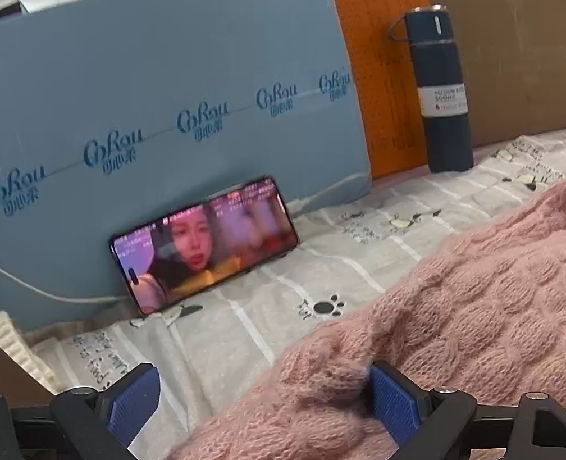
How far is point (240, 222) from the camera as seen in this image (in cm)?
34.8

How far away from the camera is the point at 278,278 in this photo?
309mm

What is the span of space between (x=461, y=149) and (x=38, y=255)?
1.569 feet

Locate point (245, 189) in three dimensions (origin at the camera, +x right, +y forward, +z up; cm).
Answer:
(-3.2, 35.7, 3.5)

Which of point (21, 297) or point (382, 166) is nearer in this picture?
point (21, 297)

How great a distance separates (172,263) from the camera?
1.054 feet

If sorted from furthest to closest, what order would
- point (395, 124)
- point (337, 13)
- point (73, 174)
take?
point (395, 124) > point (337, 13) > point (73, 174)

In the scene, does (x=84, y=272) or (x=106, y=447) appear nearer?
(x=106, y=447)

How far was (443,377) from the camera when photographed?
0.14 meters

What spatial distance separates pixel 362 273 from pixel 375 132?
27.4cm

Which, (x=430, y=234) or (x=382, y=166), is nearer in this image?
(x=430, y=234)

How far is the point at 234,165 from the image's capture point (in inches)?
14.63

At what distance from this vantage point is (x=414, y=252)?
31.0cm

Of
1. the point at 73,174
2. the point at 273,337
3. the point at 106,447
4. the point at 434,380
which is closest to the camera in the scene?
the point at 106,447

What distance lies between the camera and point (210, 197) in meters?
0.34

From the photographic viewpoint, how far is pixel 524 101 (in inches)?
25.55

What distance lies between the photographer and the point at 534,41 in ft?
2.03

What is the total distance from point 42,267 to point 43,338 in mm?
57

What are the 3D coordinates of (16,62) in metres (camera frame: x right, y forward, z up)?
(-0.198, 0.251, 0.133)

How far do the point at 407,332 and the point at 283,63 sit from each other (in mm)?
309

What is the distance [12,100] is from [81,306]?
0.571 ft

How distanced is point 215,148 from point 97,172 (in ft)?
0.34

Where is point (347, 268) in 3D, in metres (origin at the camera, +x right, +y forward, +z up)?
(0.047, 0.303, -0.028)
